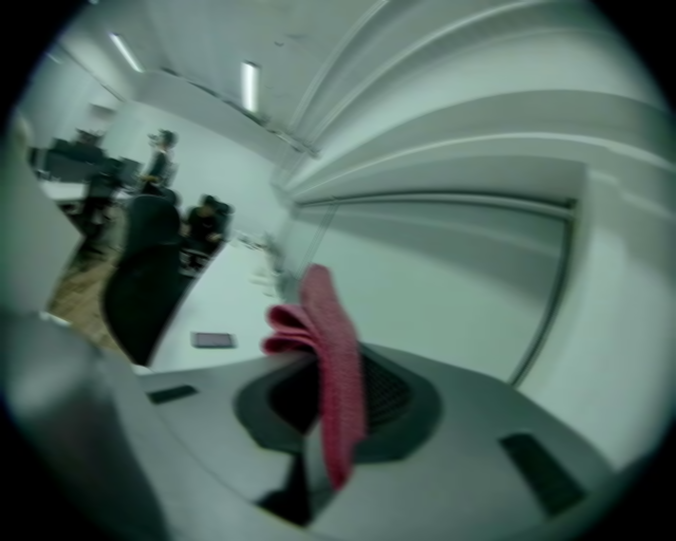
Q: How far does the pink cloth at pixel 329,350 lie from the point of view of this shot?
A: 75 millimetres
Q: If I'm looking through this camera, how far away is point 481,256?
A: 463 millimetres
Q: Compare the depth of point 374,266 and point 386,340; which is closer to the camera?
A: point 386,340
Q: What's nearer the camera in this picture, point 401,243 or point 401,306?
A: point 401,306
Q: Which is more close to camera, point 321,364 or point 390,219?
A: point 321,364
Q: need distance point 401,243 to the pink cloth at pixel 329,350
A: 802 millimetres
